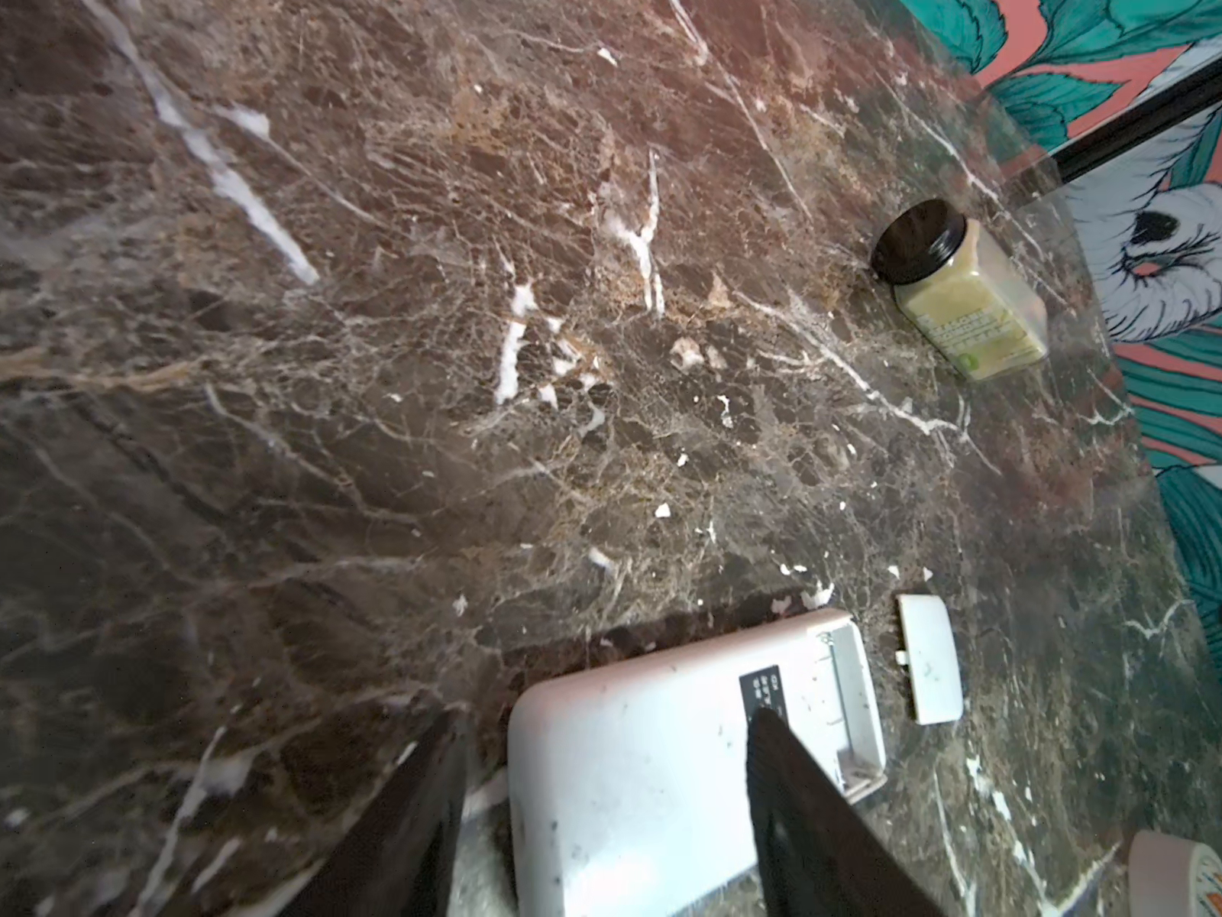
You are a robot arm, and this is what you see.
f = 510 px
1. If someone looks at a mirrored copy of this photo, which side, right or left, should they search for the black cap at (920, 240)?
left
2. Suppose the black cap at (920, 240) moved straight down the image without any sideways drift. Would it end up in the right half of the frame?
yes
